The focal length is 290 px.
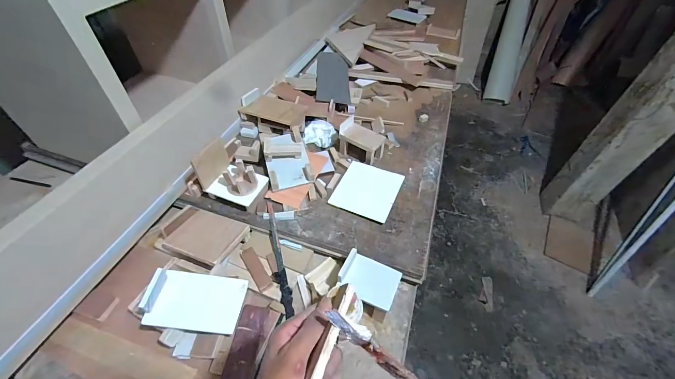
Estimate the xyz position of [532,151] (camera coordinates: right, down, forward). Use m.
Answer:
(1.509, -0.294, 2.256)

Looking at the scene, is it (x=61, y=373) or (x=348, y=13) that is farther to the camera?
(x=348, y=13)

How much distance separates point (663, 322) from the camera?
1.42m

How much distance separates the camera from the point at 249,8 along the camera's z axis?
1.19 m

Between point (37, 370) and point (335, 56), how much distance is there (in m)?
1.24

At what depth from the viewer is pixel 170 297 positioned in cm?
56.2

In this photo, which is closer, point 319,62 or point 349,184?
point 349,184

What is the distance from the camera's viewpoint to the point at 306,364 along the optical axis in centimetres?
25.3

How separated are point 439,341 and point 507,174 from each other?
132.2 centimetres

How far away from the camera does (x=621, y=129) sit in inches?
54.69

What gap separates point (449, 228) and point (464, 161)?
0.62 m

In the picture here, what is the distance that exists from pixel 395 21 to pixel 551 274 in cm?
162.8

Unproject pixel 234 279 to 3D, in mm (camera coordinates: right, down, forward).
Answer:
(-213, 187, 605)

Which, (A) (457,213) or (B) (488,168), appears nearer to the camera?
(A) (457,213)

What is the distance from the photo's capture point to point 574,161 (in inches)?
65.08

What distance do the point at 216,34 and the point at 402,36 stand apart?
0.95 m

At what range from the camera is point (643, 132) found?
1.38m

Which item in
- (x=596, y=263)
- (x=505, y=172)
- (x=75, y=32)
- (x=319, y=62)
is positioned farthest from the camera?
(x=505, y=172)

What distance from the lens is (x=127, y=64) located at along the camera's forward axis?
3.322ft

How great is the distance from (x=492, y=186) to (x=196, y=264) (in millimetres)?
1935

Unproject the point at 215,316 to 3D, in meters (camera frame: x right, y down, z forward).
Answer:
(-0.240, 0.250, 0.575)

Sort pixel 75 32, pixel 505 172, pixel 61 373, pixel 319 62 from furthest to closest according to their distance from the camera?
pixel 505 172, pixel 319 62, pixel 61 373, pixel 75 32

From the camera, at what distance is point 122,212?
0.64m
